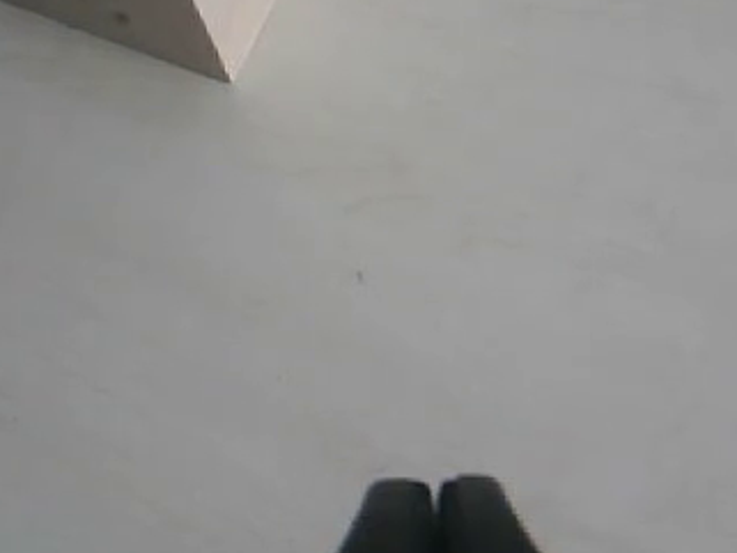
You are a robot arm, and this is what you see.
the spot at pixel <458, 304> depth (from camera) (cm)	31.3
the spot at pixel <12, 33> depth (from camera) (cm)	35.0
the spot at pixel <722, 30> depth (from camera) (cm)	32.8
